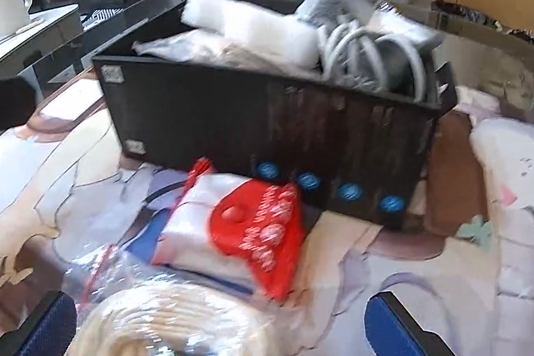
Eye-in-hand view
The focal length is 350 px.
Find the true width of the red-and-white packet at (x=234, y=228). Answer in a sentence. Answer: I'd say 6.0 centimeters.
Can you estimate how far the red-and-white packet at (x=234, y=228) is from the black box at (x=355, y=150)? Tell me briefly. Answer: Around 6.4 centimeters.
depth of the red-and-white packet at (x=234, y=228)
Answer in a sentence. Answer: Its depth is about 15.0 centimeters.
Estimate the camera's range to the black box at (x=355, y=150). Answer in a sentence. Answer: Its depth is about 14.8 centimeters.
